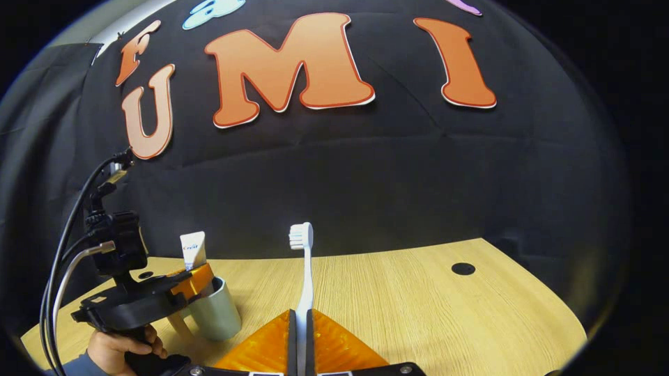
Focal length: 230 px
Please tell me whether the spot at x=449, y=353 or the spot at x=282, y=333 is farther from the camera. the spot at x=449, y=353
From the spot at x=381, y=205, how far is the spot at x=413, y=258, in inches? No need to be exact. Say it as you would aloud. six inches
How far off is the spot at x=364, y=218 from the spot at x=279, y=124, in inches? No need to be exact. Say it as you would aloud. twelve inches
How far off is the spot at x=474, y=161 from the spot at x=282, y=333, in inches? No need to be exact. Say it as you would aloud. twenty inches
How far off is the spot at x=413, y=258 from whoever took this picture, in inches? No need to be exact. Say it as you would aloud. eighteen inches
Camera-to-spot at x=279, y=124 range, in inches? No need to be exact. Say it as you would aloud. eighteen inches
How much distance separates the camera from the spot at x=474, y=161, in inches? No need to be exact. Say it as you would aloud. seventeen inches
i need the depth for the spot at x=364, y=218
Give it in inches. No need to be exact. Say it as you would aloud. twenty inches
